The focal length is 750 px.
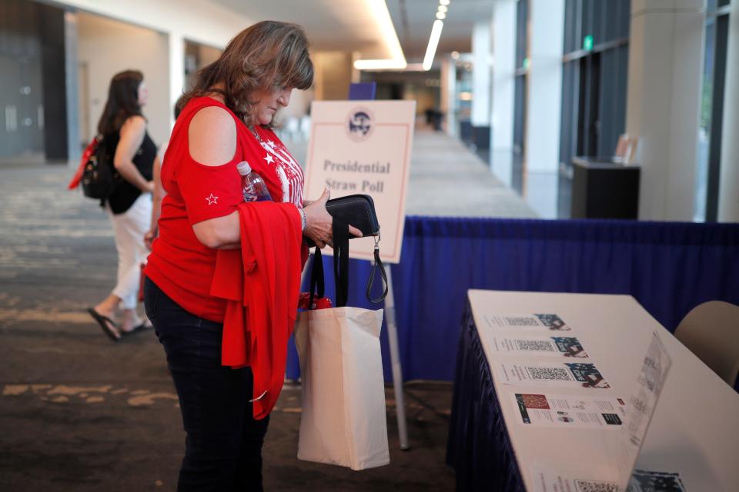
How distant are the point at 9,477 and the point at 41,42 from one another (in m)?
17.2

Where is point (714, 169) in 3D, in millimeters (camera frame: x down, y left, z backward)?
(-759, -3421, -7438)

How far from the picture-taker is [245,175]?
159 centimetres

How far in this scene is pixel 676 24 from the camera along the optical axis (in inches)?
264

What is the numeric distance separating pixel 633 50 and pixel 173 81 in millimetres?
14000

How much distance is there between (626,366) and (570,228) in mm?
1674

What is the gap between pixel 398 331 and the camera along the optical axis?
3635 millimetres

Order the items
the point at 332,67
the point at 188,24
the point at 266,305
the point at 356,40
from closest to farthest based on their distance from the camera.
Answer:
the point at 266,305 < the point at 188,24 < the point at 356,40 < the point at 332,67

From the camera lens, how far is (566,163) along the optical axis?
599 inches

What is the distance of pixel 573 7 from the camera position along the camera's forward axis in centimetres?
1501

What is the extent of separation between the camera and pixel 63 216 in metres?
9.34

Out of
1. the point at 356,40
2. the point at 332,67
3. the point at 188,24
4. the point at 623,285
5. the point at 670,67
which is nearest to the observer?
the point at 623,285

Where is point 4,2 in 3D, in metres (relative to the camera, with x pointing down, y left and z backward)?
(-5.65, 8.46, -17.39)

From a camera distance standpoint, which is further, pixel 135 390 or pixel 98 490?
pixel 135 390

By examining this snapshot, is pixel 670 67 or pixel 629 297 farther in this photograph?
pixel 670 67

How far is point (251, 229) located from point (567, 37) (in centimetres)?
1522

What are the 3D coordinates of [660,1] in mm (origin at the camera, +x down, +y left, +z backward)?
(-2208, -2617, -6758)

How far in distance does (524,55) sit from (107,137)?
18943mm

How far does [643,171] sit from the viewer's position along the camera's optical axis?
680cm

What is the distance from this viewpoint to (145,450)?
2920mm

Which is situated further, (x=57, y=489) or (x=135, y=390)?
(x=135, y=390)

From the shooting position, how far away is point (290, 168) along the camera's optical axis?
5.69ft

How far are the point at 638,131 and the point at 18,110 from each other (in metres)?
16.1
